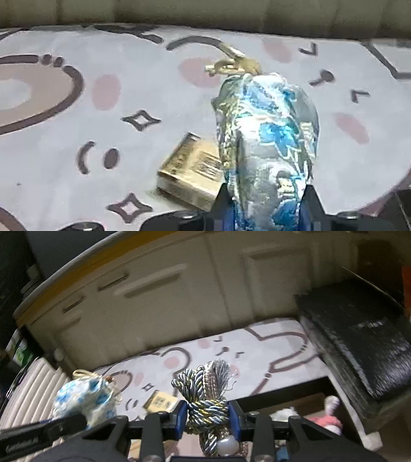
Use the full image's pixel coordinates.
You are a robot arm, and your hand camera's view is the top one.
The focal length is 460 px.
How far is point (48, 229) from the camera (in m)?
0.330
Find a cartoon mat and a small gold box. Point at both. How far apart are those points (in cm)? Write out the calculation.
Cartoon mat: pixel (25, 132), depth ≈ 39.6 cm
Small gold box: pixel (190, 172), depth ≈ 37.4 cm
Difference in the image plane ≈ 17.2 cm
Depth difference = 39.6 - 37.4 = 2.2 cm
Distance = sqrt(difference in the image plane^2 + depth difference^2) = sqrt(17.2^2 + 2.2^2) = 17.3 cm
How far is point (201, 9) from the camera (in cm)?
55.9
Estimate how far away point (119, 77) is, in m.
0.474
